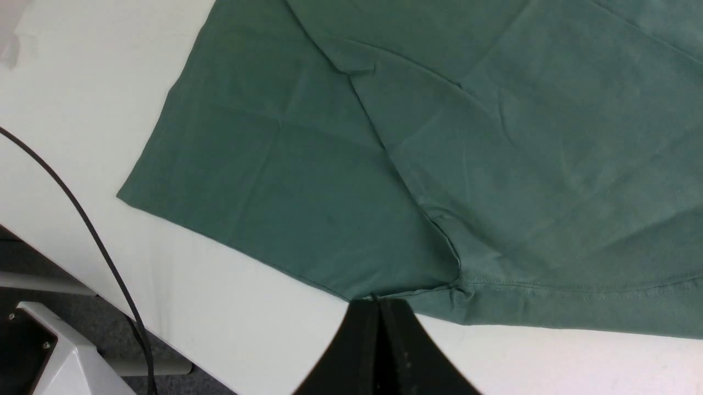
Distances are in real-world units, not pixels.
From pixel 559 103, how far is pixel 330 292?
21.8cm

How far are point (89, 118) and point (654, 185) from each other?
568 mm

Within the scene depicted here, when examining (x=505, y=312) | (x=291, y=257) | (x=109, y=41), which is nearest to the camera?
(x=505, y=312)

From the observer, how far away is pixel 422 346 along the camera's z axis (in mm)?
91

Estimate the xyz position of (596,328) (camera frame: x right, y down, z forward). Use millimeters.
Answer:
(141, 74, 302)

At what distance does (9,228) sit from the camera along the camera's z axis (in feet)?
1.93

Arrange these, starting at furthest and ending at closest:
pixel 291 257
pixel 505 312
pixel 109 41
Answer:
pixel 109 41 > pixel 291 257 > pixel 505 312

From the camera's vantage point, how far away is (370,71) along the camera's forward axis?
1.395 ft

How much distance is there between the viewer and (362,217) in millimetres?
397

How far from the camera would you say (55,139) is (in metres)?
0.59

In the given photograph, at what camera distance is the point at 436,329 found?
34.7 centimetres

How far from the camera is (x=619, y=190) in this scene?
1.042 feet

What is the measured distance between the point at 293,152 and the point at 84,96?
0.31 meters

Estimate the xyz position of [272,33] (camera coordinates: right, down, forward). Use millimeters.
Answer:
(-91, -176, 506)

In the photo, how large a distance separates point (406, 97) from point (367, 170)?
0.219ft

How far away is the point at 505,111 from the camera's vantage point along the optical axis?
1.201 feet

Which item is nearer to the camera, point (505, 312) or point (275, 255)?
point (505, 312)

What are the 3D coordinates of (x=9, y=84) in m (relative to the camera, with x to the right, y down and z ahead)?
(-0.462, -0.160, 0.652)

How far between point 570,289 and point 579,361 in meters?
0.04

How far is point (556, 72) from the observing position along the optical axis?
35.6 centimetres

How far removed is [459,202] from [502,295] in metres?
0.07

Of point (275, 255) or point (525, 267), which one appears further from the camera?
point (275, 255)

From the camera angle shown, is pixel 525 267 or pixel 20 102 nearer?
pixel 525 267
